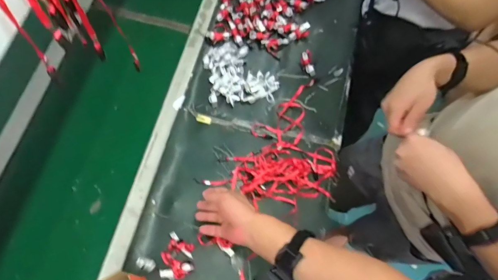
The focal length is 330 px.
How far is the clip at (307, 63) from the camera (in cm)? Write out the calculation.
Endpoints: (305, 50), (311, 77)
Physical size ≈ 7.3 cm
Apparent size = √((311 − 305)² + (77 − 50)²) = 28 px
Depth = focal length × physical size / apparent size = 330 × 7.3 / 28 = 86.0 cm
